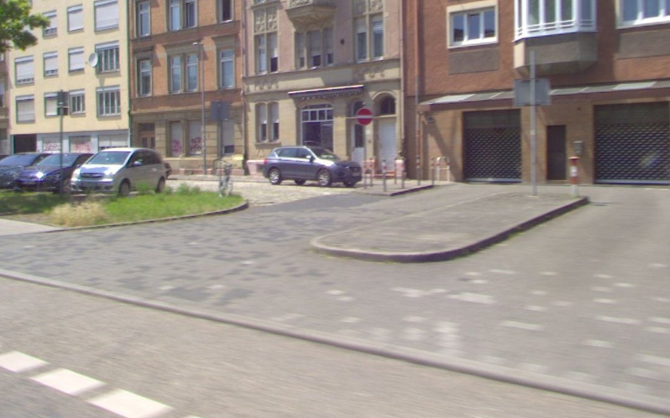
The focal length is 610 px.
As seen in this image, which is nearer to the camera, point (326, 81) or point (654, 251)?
point (654, 251)

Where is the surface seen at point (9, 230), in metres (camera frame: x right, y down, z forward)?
(-6.57, 0.41, 12.13)

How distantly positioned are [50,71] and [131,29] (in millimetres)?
9003

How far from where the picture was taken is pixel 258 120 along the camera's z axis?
1271 inches

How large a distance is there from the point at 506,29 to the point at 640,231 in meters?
14.4

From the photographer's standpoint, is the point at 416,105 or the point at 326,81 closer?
the point at 416,105

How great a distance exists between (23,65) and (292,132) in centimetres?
2565

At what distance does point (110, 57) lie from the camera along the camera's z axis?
1516 inches

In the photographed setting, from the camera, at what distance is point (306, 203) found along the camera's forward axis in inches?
716

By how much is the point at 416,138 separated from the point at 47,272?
20.0m

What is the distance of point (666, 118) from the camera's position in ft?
69.6

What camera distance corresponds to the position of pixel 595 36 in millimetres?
21772

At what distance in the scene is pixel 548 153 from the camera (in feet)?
77.4

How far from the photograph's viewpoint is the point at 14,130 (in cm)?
4474

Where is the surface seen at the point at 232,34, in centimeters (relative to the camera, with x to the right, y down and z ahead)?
(-568, -923, 3268)

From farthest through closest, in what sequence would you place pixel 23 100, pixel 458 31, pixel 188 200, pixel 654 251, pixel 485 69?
1. pixel 23 100
2. pixel 458 31
3. pixel 485 69
4. pixel 188 200
5. pixel 654 251

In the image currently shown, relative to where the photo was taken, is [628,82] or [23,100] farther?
[23,100]

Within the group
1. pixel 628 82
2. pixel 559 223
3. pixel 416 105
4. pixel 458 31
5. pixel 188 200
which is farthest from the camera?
pixel 458 31

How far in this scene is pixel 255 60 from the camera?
31921 mm

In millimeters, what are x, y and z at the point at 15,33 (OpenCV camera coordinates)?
(-10096, -5315, 18513)

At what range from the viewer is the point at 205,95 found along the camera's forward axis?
34.0 meters

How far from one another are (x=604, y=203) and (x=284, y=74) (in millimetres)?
18407

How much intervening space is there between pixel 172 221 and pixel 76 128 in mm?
31059
